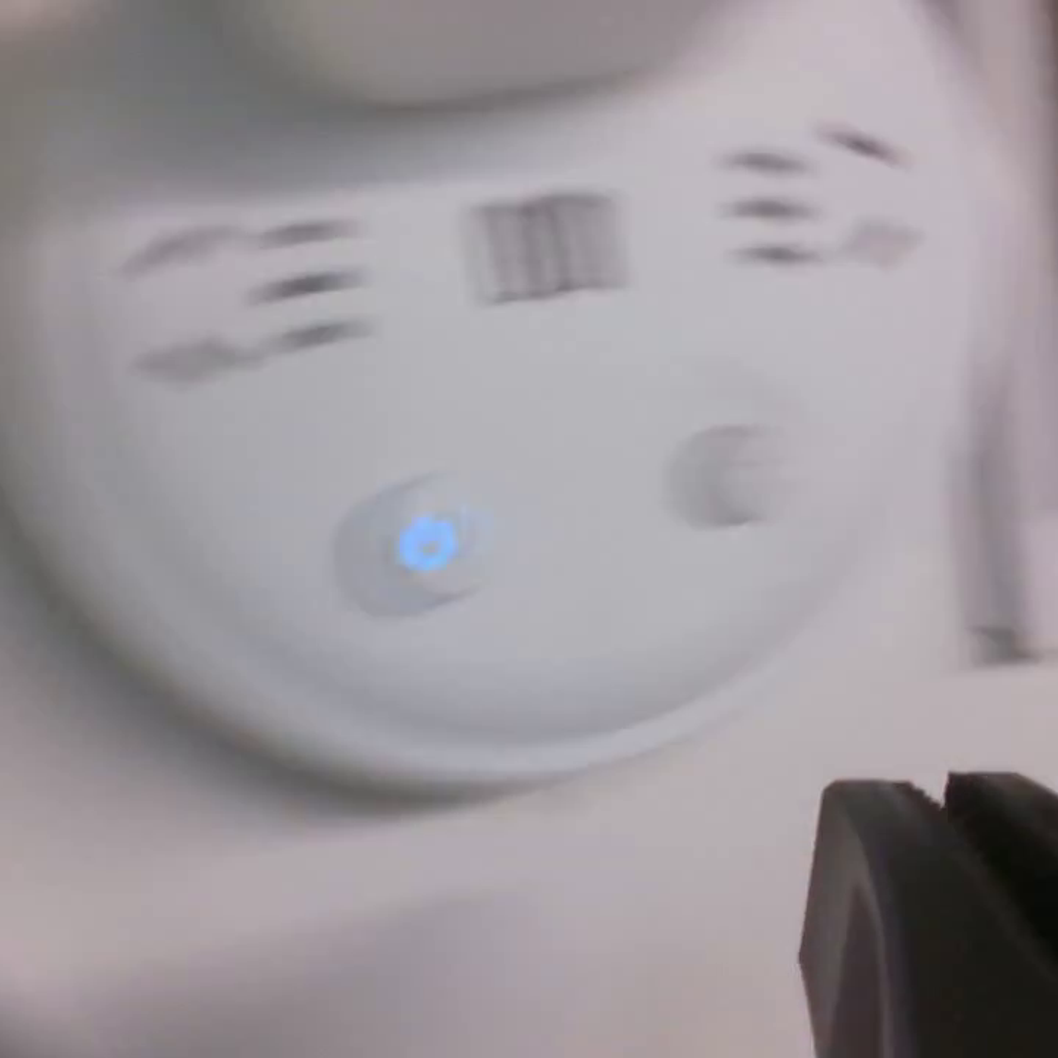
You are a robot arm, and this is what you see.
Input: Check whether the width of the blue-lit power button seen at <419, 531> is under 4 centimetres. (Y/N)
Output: Y
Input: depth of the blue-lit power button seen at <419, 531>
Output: Approx. 17 centimetres
